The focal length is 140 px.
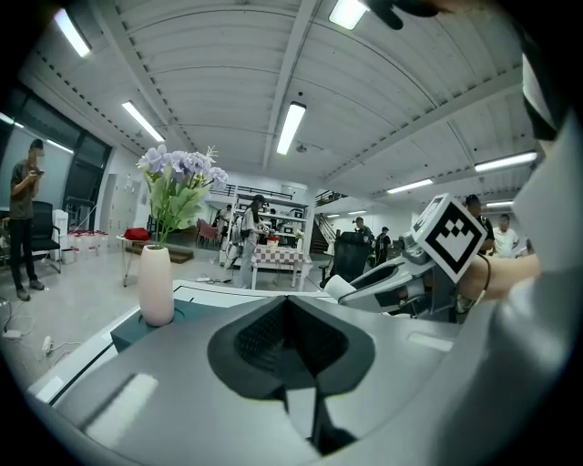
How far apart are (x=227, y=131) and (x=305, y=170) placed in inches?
92.15

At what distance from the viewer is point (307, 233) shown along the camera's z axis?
403.4cm

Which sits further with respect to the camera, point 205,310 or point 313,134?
point 313,134

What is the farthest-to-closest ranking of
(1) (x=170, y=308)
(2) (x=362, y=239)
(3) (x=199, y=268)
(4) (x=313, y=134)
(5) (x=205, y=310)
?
(3) (x=199, y=268) > (4) (x=313, y=134) > (2) (x=362, y=239) > (5) (x=205, y=310) > (1) (x=170, y=308)

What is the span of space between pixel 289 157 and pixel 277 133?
90.3 cm

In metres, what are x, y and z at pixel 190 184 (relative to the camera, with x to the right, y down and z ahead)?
(-0.161, -0.078, 0.193)

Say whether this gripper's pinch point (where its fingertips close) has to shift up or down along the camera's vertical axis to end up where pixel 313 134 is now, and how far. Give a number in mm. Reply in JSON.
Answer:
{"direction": "up", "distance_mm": 1868}

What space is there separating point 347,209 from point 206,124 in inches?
198.12

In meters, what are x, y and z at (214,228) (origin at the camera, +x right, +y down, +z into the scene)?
(-2.554, -0.074, 4.430)

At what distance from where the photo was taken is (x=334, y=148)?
257.2 cm

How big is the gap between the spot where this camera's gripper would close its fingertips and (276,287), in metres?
2.646

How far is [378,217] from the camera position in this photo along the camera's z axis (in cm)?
480.6

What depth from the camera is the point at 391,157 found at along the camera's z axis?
2.328 meters

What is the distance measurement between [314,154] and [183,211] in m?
3.328

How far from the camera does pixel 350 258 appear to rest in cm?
185.9

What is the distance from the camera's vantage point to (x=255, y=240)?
205.5cm

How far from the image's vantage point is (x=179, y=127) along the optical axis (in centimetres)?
197.6

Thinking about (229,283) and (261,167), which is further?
(261,167)

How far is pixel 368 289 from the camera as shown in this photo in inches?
5.60

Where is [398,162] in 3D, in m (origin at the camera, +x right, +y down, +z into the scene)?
(2.460, -1.534, 2.383)

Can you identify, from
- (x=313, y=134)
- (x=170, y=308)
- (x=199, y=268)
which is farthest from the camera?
(x=199, y=268)

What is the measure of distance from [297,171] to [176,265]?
4.052 metres

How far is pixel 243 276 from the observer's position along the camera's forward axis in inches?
79.54

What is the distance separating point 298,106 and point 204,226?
4.380 metres

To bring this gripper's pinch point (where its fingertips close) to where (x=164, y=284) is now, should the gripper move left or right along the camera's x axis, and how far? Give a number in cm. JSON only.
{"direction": "left", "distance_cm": 19.6}

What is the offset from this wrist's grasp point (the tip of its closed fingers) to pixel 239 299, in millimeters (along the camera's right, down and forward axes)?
(-172, 178, 307)

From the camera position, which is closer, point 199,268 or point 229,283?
point 229,283
